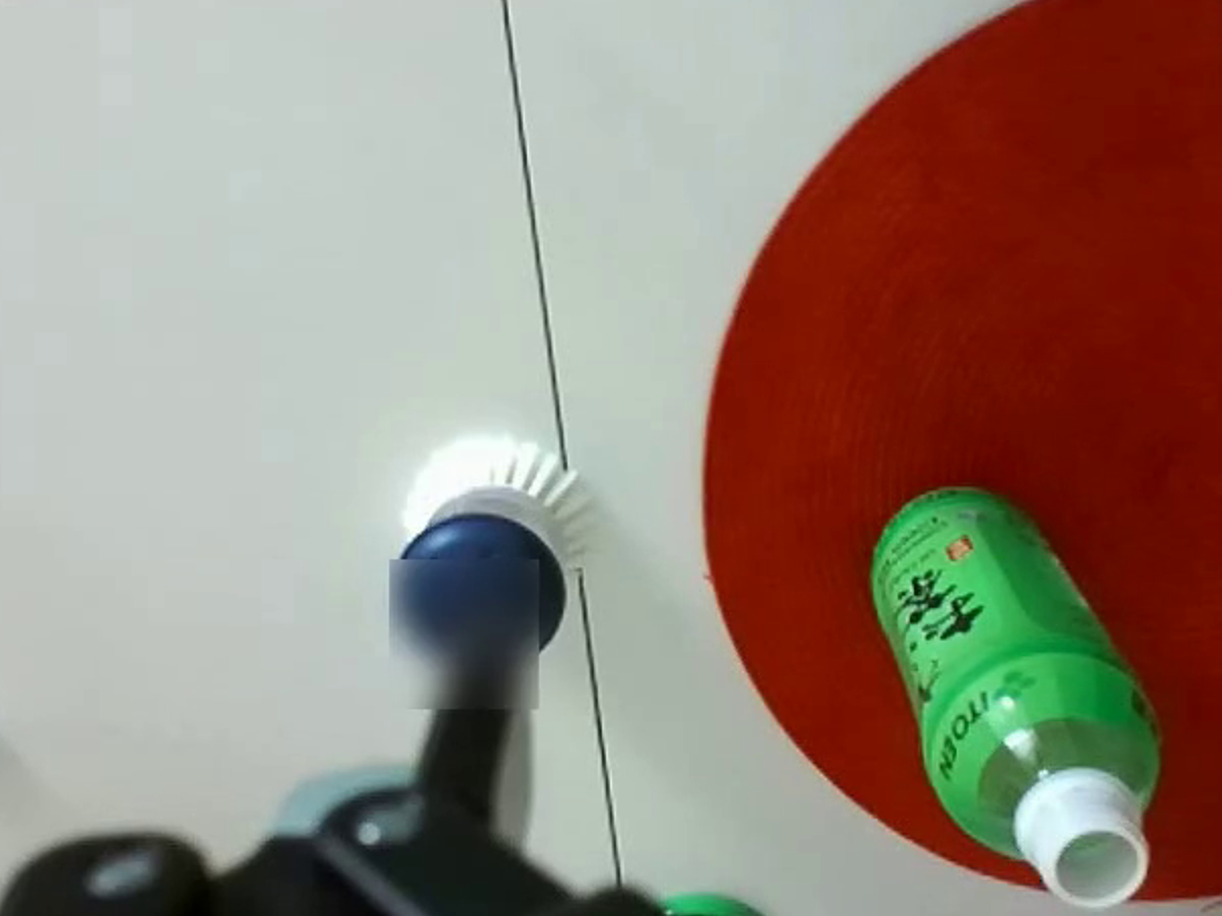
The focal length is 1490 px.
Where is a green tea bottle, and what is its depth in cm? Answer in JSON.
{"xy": [1032, 710], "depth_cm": 40.1}
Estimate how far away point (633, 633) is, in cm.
57.6
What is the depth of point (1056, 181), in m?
0.52
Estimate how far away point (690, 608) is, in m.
0.57
